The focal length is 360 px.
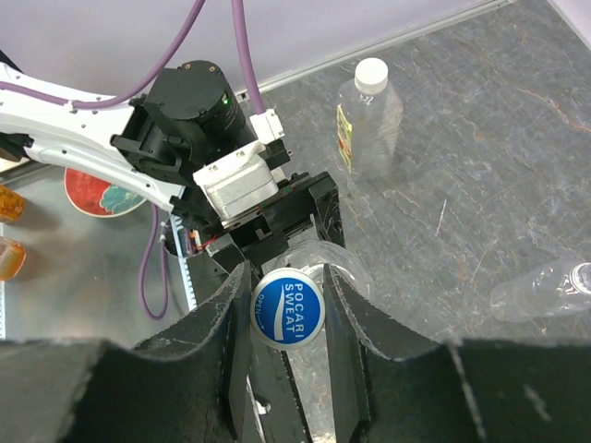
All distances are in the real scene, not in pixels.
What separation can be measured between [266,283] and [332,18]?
742mm

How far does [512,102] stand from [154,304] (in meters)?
0.733

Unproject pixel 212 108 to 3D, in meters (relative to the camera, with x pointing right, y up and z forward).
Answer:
(-0.061, 0.085, 0.270)

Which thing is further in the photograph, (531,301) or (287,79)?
(287,79)

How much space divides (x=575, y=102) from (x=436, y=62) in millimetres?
253

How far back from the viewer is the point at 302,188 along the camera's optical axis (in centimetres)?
27.9

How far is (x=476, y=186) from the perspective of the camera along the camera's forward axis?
0.608 metres

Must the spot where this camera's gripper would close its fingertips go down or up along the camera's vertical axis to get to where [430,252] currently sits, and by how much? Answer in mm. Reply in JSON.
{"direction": "down", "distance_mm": 28}

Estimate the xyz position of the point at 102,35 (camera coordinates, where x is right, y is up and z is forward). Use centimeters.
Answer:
(-32.4, 31.7, 60.5)

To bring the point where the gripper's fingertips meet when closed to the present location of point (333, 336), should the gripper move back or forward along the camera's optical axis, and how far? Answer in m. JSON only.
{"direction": "back", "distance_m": 0.071}

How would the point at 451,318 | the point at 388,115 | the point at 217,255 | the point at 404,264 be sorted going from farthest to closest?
the point at 404,264 > the point at 451,318 > the point at 388,115 > the point at 217,255

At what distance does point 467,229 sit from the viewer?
23.08 inches

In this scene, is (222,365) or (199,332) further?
(199,332)

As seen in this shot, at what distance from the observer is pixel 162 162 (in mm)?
353

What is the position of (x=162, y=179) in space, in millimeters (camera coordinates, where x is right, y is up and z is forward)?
(-137, 45, 377)

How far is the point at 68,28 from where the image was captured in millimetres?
578

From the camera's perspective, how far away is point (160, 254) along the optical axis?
25.45 inches

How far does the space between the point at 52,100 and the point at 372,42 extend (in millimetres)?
630

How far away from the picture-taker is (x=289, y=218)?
1.003ft

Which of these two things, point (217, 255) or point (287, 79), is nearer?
point (217, 255)

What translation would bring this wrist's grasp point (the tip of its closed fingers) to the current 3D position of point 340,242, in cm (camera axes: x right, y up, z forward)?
(4.2, 0.3, 16.3)

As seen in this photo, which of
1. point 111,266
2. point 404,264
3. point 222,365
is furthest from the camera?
point 111,266

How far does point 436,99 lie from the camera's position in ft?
2.223

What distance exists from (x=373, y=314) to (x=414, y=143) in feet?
2.025

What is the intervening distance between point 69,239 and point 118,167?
0.999 ft

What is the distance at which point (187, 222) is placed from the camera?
547mm

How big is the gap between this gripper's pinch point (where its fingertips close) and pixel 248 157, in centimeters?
10.9
